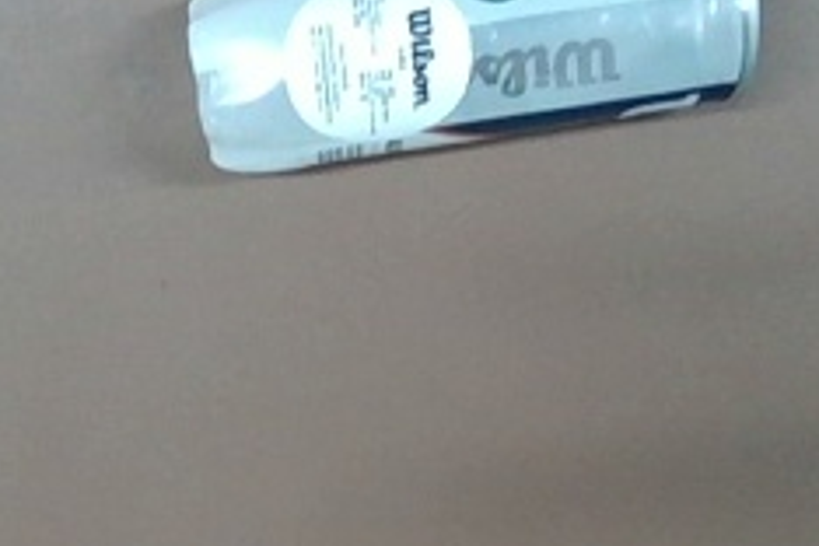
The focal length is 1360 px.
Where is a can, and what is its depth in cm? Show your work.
Pixel: (365, 61)
Edges: (198, 84), (759, 1)
Apparent size = √((759 - 198)² + (84 - 1)²) = 567 px
Physical size ≈ 21.1 cm
Depth = focal length × physical size / apparent size = 1360 × 21.1 / 567 = 50.6 cm
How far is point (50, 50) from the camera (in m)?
0.571
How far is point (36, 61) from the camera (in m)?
0.572
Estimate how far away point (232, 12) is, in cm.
50.7
